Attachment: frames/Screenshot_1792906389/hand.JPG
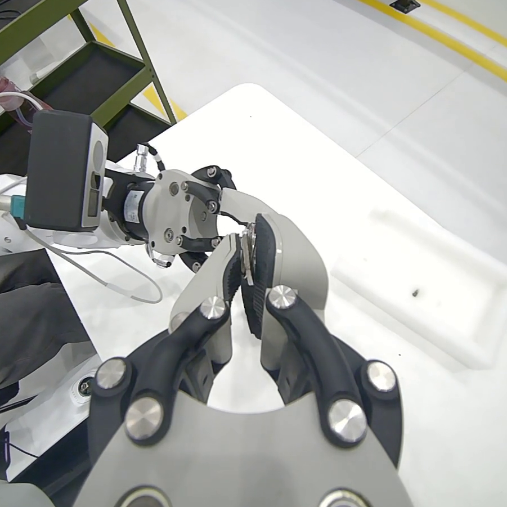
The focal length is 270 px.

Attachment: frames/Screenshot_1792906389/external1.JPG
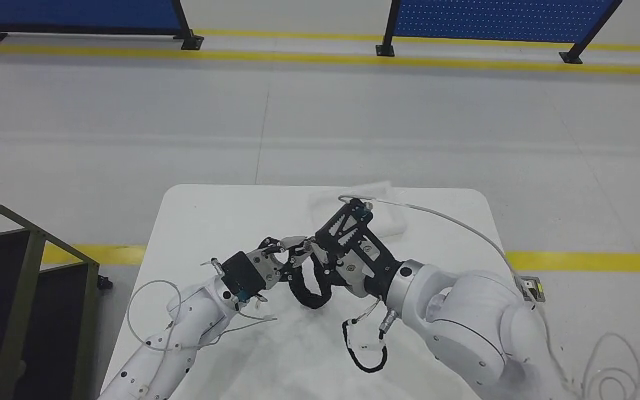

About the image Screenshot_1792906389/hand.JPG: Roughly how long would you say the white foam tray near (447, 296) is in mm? 250 millimetres
